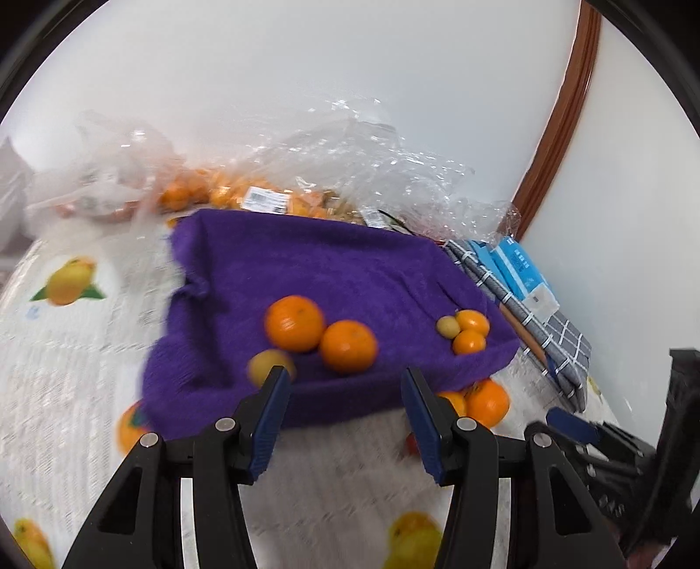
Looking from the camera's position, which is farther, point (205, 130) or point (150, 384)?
point (205, 130)

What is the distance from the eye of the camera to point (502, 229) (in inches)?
22.21

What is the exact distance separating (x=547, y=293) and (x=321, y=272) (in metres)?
0.359

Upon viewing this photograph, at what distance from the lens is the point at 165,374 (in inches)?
4.14

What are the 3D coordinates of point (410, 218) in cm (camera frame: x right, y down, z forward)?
(10.6, -14.0, 41.6)

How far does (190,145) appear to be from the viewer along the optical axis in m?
0.311

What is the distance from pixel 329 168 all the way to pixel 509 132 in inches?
18.63

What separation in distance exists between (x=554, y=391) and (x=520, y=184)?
1.897ft

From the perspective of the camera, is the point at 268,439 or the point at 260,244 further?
the point at 260,244

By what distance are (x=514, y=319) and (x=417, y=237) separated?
0.184 metres

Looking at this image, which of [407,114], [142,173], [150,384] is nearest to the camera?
[150,384]

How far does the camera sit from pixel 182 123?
0.282 meters

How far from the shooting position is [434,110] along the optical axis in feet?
1.292

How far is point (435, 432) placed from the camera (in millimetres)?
74

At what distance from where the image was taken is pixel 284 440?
146mm

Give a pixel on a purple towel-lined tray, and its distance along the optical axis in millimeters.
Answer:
(315, 263), 292 millimeters

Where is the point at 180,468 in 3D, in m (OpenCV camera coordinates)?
(-0.051, 0.051, 0.060)

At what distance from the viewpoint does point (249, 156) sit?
336 millimetres
